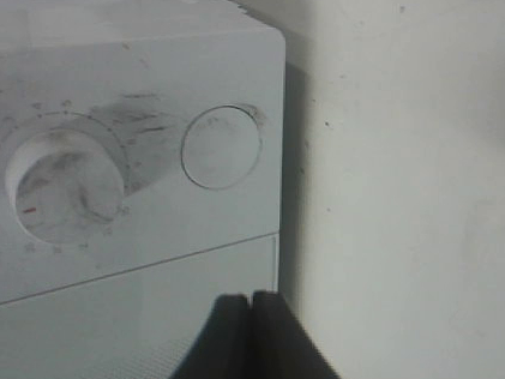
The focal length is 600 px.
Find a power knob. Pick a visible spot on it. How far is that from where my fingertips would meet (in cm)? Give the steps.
Where the fingertips would meet: at (247, 338), depth ≈ 12.0 cm
Power knob: at (64, 181), depth ≈ 19.9 cm
Forward = object depth - fingertip depth = 19.9 - 12.0 = 7.9 cm
Right of the fingertips ≈ -6.1 cm
Down from the fingertips ≈ -3.2 cm
Distance = √(forward² + right² + down²) = √(7.9² + (-6.1)² + (-3.2)²) = 10.5 cm
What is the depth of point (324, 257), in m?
0.274
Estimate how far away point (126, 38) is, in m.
0.209
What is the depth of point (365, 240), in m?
0.243
